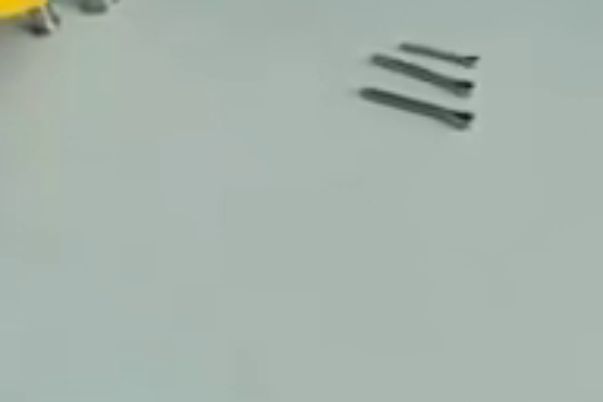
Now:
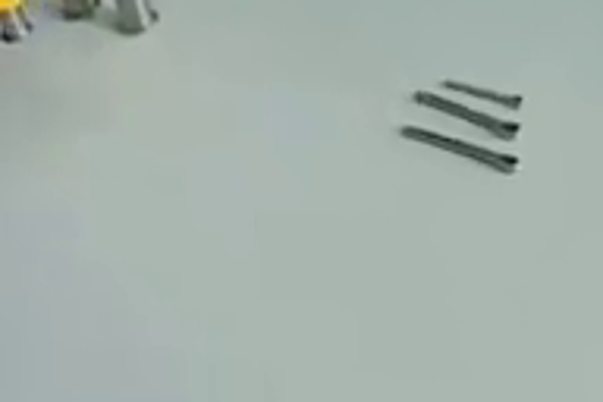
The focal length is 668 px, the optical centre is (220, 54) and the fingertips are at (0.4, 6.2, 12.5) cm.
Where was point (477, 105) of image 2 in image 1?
[433, 65]
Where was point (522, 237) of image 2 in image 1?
[481, 195]
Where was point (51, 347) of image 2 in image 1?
[30, 320]
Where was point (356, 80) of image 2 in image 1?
[318, 48]
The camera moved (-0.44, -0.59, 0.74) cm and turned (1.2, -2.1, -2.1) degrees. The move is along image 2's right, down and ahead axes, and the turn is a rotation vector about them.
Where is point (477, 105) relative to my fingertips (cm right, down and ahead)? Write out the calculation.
In image 1: (433, 65)
Lens distortion: too large to triangulate
Estimated depth: about 28.3 cm
Right of the camera: about 11.5 cm
Down from the camera: about 2.3 cm
From the fingertips = (right, down, depth) - fingertips = (11.5, 2.3, 28.3) - (0.4, 6.2, 12.5) = (11.1, -3.9, 15.8) cm
Between the fingers? no
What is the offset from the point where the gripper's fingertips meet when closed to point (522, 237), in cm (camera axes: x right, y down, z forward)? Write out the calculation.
In image 1: (481, 195)
Lens distortion: too large to triangulate
Estimated depth: about 21.9 cm
Right of the camera: about 11.0 cm
Down from the camera: about 6.7 cm
From the fingertips = (right, down, depth) - fingertips = (11.0, 6.7, 21.9) - (0.4, 6.2, 12.5) = (10.6, 0.5, 9.4) cm
Between the fingers? no
